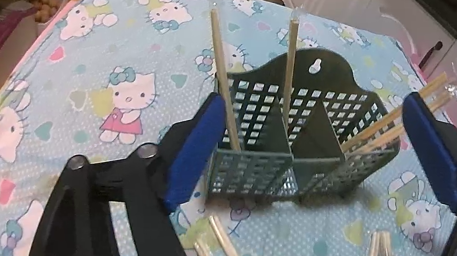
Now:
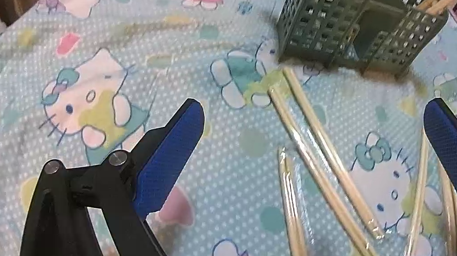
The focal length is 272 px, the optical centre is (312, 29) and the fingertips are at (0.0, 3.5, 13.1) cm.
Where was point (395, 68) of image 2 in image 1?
[340, 188]
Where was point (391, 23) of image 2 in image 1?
[325, 168]
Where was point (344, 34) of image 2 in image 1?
[270, 182]
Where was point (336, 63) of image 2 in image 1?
[269, 198]
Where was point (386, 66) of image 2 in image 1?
[329, 190]
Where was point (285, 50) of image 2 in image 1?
[209, 195]
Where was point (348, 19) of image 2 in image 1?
[272, 173]
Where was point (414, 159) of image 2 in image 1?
out of view
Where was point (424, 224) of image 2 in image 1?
out of view
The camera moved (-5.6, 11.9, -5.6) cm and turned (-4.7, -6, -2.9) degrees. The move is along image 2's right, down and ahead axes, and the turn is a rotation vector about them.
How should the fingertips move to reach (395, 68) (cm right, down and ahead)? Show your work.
Same point in image 1: (340, 188)
Lens distortion: too large to triangulate
Depth by eye ≈ 34.8 cm
Right of the camera ≈ 11.1 cm
Down from the camera ≈ 5.2 cm
Offset = (right, down, depth) - fingertips = (11.1, 5.2, 34.8) - (0.0, 3.5, 13.1) = (11.1, 1.7, 21.7) cm
Between the fingers? no
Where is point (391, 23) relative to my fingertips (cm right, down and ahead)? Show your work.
Same point in image 1: (325, 168)
Lens distortion: too large to triangulate
Depth by eye ≈ 29.5 cm
Right of the camera ≈ 8.8 cm
Down from the camera ≈ -0.6 cm
Offset = (right, down, depth) - fingertips = (8.8, -0.6, 29.5) - (0.0, 3.5, 13.1) = (8.8, -4.1, 16.4) cm
Between the fingers? no
